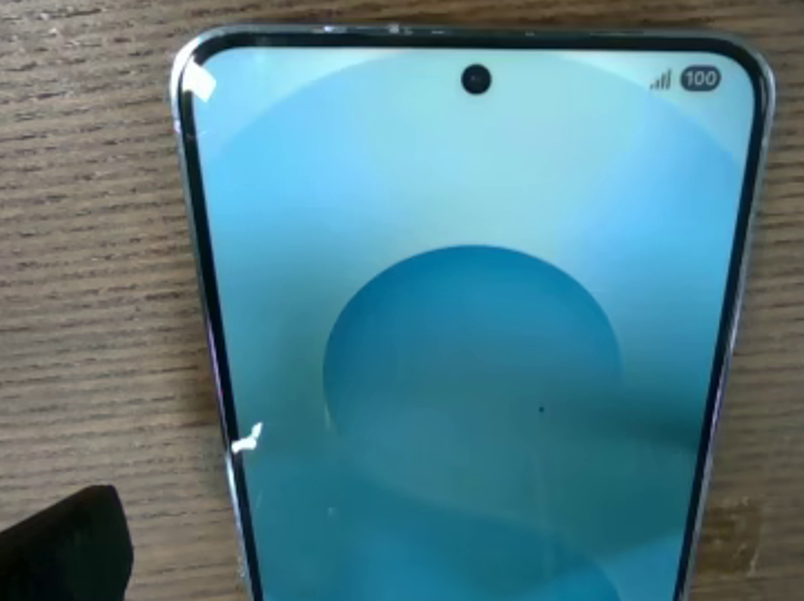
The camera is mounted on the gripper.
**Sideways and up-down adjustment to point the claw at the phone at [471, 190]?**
Shift 0.001 m to the left and 0.041 m up.

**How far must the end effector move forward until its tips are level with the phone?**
0.015 m from the fingertips.

